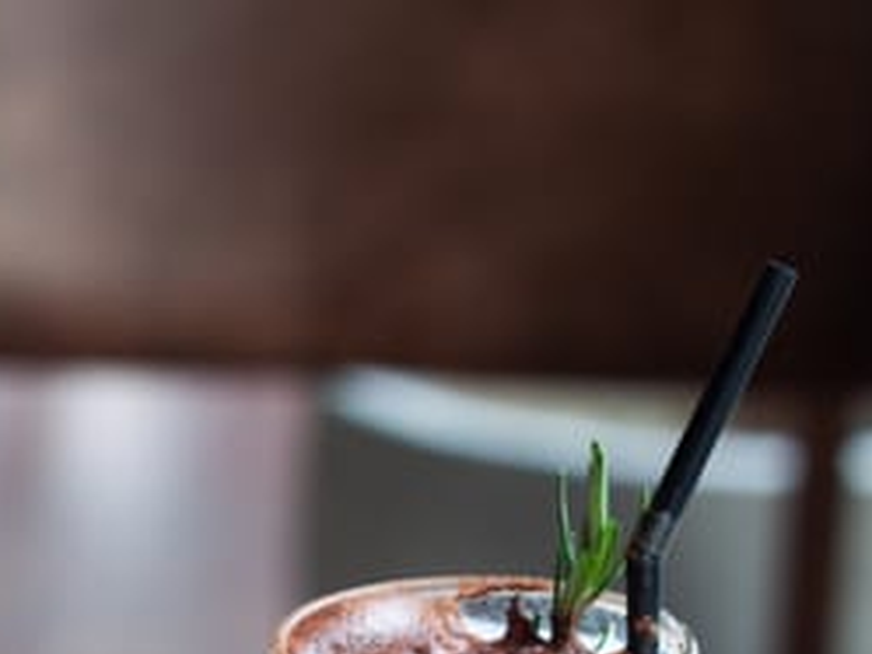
depth at the point at 635,631 (inches):
30.2
the green herb garnish located at 583,554 depth value (inches):
30.5
distance from camera to the foam froth on drink located at 460,652 (inches):
30.5
measured depth of the black drinking straw located at 695,456 (inches):
30.2
